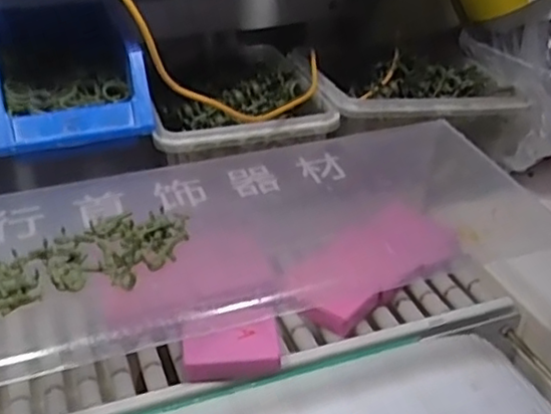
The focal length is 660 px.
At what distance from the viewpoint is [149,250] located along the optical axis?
42.1 centimetres

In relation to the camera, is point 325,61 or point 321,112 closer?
point 321,112

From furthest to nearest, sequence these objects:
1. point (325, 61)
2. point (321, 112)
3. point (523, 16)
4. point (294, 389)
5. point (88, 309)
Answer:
point (325, 61)
point (523, 16)
point (321, 112)
point (294, 389)
point (88, 309)

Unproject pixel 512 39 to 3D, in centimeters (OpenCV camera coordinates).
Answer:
(23.7, -16.9, 66.2)

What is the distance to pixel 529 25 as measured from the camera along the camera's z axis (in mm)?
647

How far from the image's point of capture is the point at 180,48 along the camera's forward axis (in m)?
0.645

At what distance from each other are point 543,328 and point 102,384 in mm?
343

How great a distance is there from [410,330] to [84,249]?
0.254 m

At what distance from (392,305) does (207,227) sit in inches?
6.99

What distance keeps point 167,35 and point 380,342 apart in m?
0.352

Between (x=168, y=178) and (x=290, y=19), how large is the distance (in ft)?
1.060

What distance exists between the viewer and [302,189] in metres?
0.496

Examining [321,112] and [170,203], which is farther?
[321,112]

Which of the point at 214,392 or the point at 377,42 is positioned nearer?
the point at 214,392

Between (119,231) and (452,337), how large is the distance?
10.40 inches

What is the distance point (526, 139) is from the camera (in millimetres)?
634

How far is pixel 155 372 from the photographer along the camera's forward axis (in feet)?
1.577

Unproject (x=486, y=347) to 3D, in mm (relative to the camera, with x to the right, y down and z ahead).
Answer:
(160, 106, 516)

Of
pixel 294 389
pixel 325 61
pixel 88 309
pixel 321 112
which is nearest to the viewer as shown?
pixel 88 309

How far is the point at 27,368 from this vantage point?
1.128ft

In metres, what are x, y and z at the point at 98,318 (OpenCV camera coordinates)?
(-0.103, 0.064, 0.381)

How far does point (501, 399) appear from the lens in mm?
462

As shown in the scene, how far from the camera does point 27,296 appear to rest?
0.381 meters
